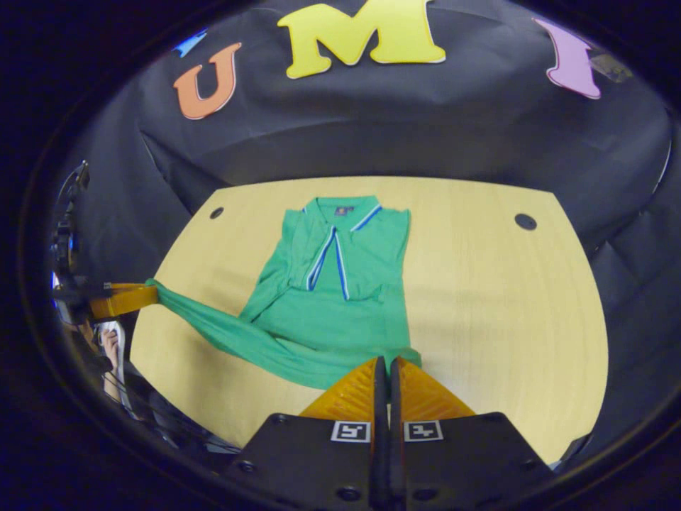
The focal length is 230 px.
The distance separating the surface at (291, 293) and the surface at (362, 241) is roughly 16.8 centimeters.
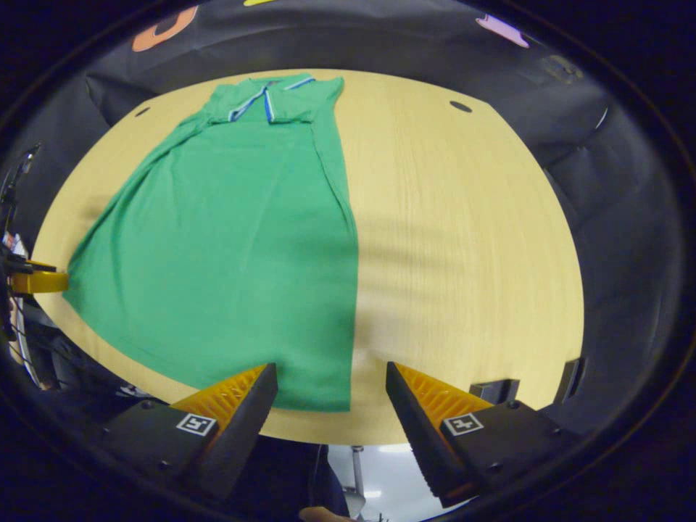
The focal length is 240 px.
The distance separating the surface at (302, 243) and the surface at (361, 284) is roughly 6.2 centimeters.
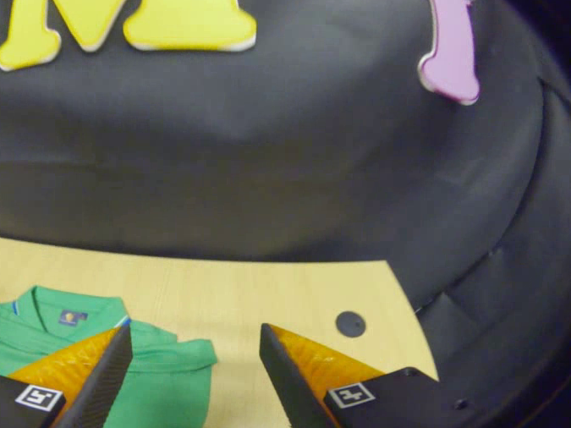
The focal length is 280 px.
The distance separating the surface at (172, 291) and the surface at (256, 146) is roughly 25.8 centimeters.
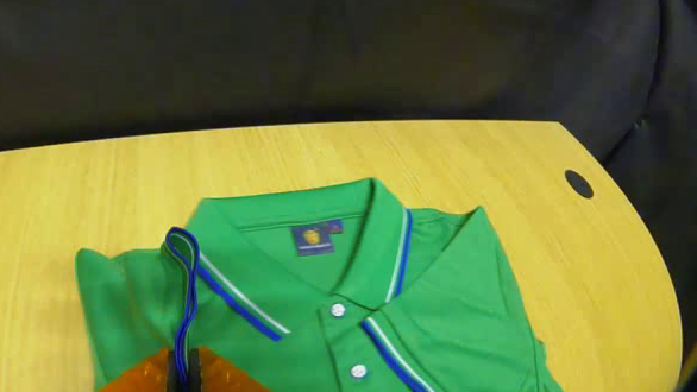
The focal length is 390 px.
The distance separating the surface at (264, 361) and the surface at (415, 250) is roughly 13.8 centimeters.
